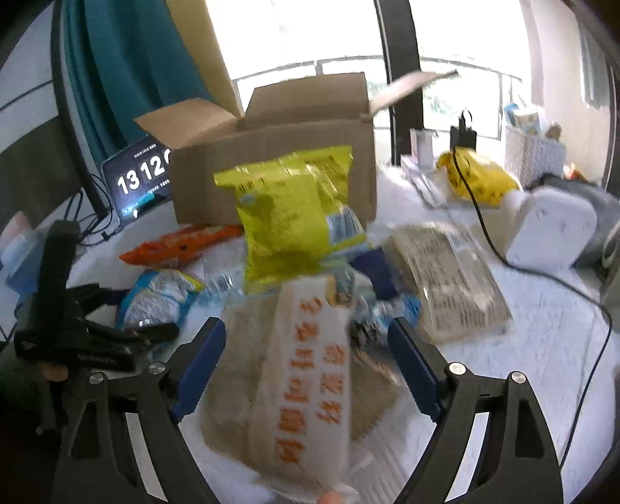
**Question:** So how far away from us is the point at (207, 266) in this picture, in centimeters? Answer in JSON.
**Answer:** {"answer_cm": 27.3}

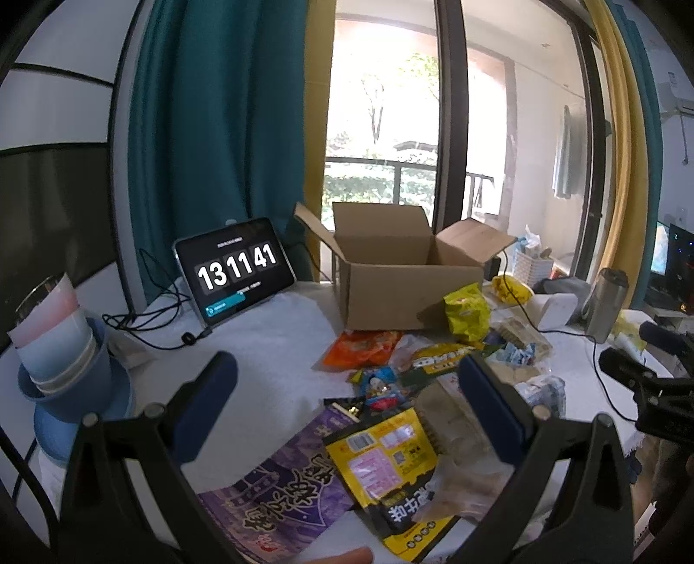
**Question:** So how far away from us is the point at (321, 123) in this picture, in centimeters? Answer in JSON.
**Answer:** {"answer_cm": 51.0}

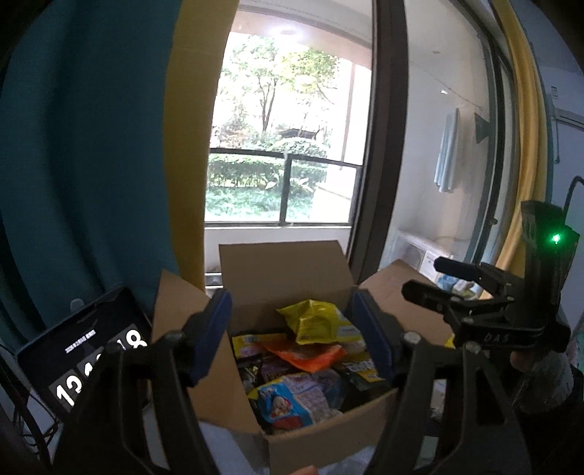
**Question:** So how far away from us is the point at (347, 156) in this picture, in centimeters? Answer in JSON.
**Answer:** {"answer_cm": 208.7}

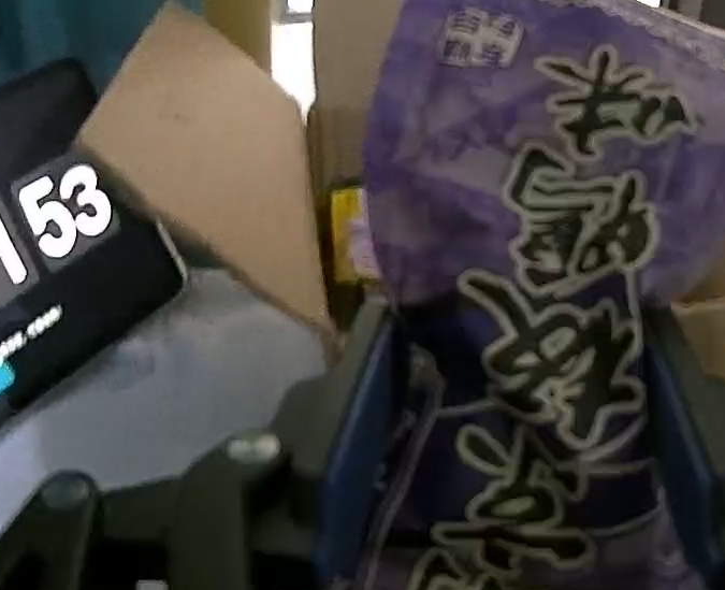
**Question:** So how far away from us is the point at (469, 388) in this picture, in centimeters? Answer in JSON.
**Answer:** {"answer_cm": 11.2}

